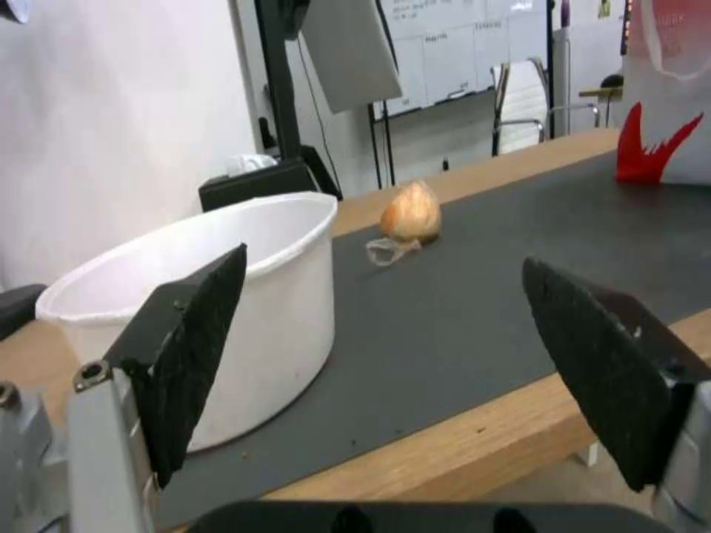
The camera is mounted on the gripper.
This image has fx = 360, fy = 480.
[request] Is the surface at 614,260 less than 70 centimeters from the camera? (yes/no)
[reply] yes
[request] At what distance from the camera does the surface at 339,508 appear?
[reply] 5.1 centimeters
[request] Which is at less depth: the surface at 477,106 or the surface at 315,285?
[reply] the surface at 315,285
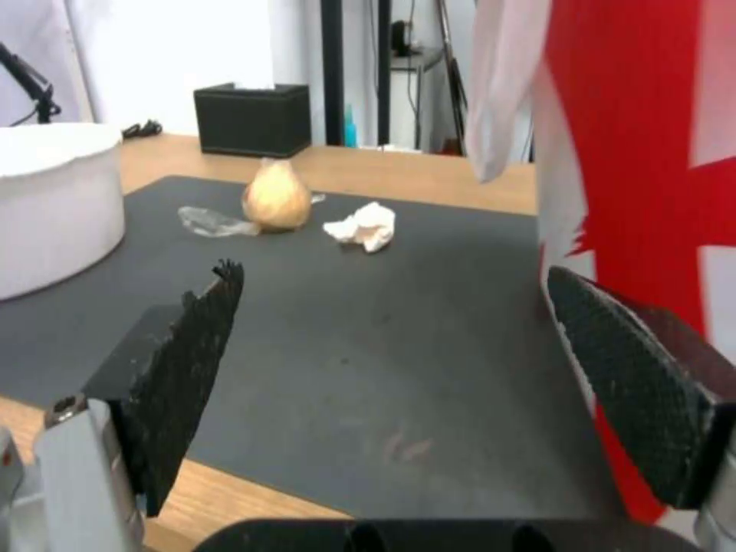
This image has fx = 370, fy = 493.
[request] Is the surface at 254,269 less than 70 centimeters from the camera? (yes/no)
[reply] yes
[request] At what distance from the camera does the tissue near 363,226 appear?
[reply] 42.8 centimeters
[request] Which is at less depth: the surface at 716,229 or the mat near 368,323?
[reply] the surface at 716,229
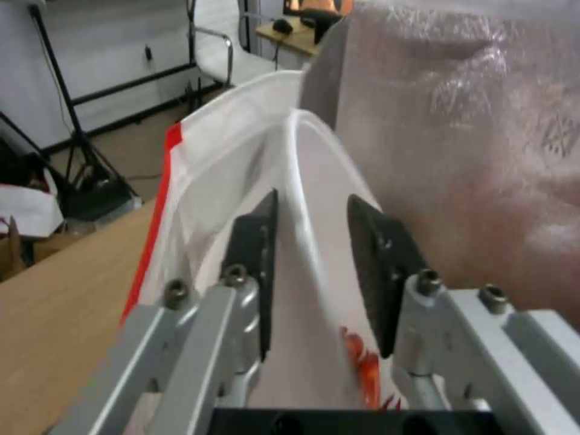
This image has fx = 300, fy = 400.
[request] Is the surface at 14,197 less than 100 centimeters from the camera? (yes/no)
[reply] no
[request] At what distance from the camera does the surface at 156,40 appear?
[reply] 255.8 centimeters
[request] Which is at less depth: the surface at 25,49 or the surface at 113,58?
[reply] the surface at 25,49
